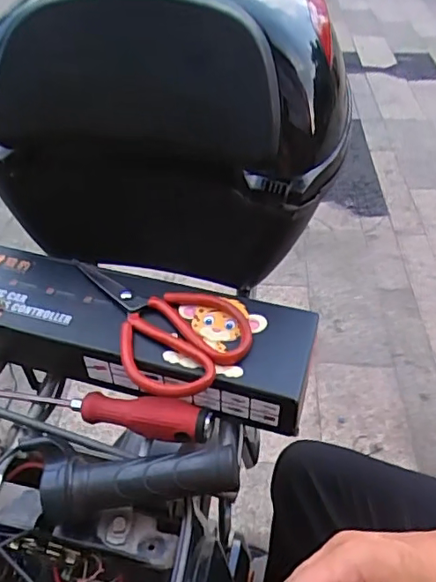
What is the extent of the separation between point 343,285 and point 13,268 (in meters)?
1.206

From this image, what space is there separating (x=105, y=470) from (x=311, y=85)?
0.385 m

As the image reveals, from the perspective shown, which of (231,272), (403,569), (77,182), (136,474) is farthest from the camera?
(231,272)

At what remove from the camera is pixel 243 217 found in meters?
0.488

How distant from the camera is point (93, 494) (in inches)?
15.79

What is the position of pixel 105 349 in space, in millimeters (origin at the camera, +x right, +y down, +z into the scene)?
(-93, 49, 461)

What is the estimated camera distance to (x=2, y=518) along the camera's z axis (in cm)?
42.0

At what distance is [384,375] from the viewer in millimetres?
1352

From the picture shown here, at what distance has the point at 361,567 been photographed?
323mm

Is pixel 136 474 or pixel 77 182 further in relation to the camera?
pixel 77 182

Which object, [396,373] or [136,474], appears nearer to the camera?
[136,474]

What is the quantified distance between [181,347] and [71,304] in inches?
4.44

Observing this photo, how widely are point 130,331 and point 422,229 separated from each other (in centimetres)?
151.1

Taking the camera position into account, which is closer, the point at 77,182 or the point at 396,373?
the point at 77,182

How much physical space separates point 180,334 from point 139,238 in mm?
128

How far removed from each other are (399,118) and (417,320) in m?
1.110

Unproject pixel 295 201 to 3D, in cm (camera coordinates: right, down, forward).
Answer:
(6.4, -7.4, 46.3)

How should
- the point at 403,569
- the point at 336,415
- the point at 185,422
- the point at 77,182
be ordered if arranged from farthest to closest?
1. the point at 336,415
2. the point at 77,182
3. the point at 185,422
4. the point at 403,569

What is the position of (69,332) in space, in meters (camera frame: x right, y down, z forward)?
(-0.126, 0.035, 0.471)

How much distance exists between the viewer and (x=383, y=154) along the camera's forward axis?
205.7 cm

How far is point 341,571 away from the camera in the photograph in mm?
324

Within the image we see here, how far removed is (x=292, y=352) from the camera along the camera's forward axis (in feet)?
1.510

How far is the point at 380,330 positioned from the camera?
146.4 centimetres
